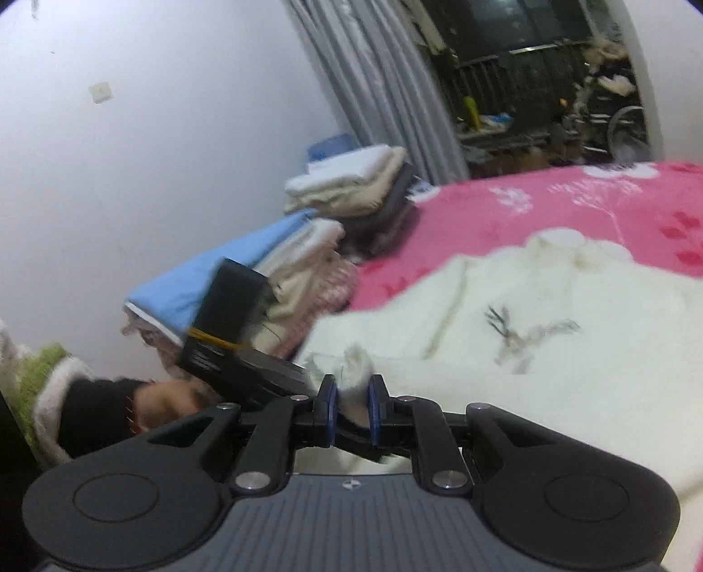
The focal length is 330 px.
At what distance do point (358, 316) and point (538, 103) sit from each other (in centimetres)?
307.7

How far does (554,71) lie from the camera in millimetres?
2119

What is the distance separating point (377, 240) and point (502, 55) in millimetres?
2885

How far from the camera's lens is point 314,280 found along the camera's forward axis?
0.505 m

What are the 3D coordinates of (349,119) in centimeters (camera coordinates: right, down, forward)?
(-1.4, -92.8, 173.0)

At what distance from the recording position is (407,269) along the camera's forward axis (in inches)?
22.72

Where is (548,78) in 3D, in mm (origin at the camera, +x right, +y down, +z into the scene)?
(1731, -1864, 2192)

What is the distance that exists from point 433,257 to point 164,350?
468 mm

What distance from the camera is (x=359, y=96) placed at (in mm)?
1622

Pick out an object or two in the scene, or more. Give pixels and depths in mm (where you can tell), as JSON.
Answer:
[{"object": "fluffy cuff", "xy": [357, 367], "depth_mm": 134}, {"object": "grey curtain", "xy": [377, 73], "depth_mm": 1483}, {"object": "blue folded cloth", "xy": [215, 260]}]

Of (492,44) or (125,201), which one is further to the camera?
(492,44)

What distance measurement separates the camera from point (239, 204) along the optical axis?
4.792 ft

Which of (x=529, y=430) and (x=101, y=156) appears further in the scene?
(x=101, y=156)

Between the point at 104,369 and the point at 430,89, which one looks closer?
the point at 104,369

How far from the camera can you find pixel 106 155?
96.5cm

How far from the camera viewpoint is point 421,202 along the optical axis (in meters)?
0.853

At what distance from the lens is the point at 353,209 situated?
0.624 metres

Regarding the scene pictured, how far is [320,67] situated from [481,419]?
2010 millimetres
